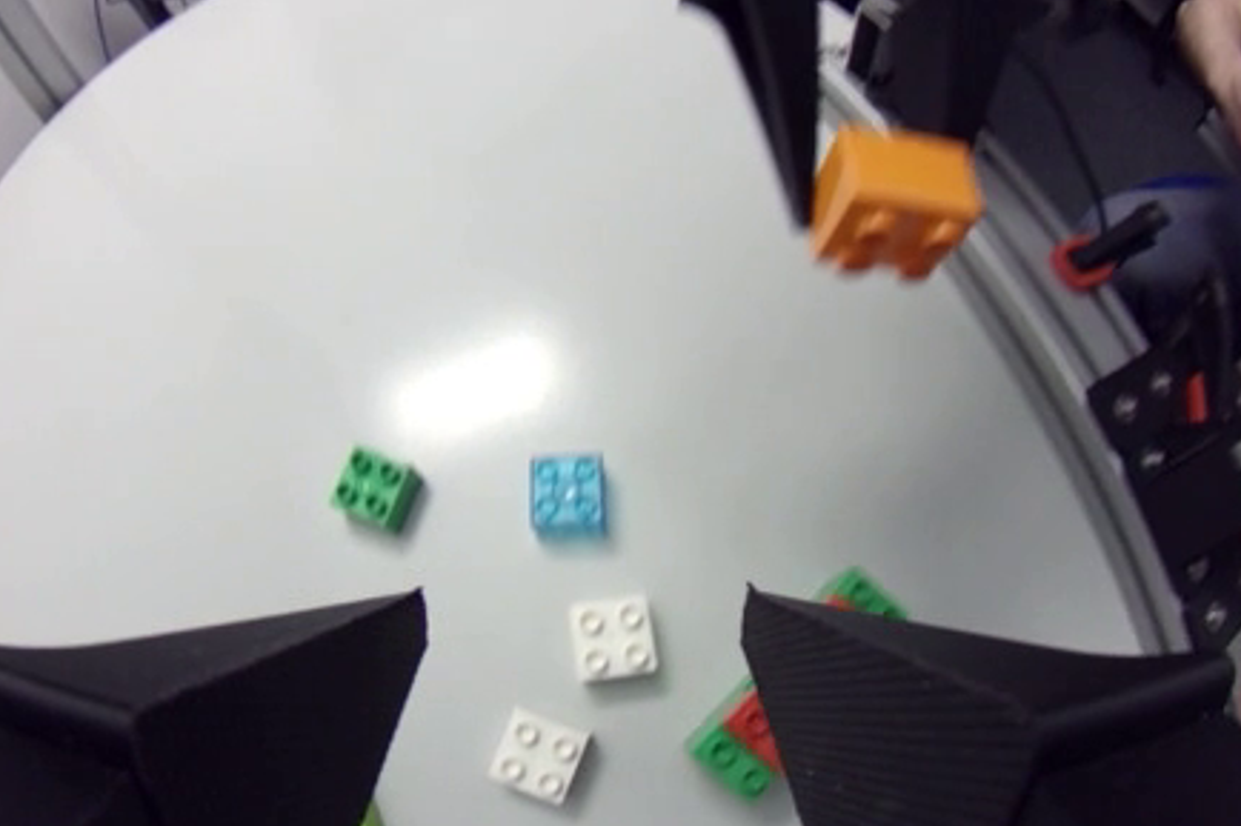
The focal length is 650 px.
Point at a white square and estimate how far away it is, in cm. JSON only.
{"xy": [613, 624], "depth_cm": 25.0}
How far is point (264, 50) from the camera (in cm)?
47.2
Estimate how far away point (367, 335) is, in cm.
33.4
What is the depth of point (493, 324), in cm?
33.0
